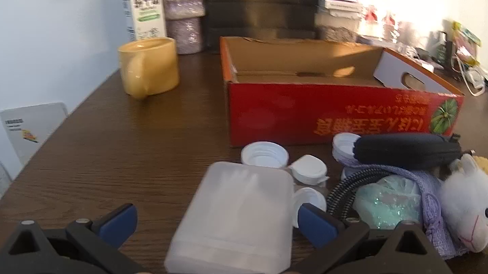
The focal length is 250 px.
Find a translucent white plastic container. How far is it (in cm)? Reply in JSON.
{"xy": [240, 212], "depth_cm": 14.0}
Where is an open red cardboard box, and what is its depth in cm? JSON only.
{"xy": [321, 117], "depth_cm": 23.3}
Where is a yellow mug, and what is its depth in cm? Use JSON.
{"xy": [149, 70], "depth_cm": 35.9}
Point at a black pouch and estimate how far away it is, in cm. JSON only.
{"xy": [406, 151], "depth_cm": 15.0}
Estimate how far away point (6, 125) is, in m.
0.861
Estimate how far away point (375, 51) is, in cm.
40.3
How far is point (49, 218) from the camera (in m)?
0.184
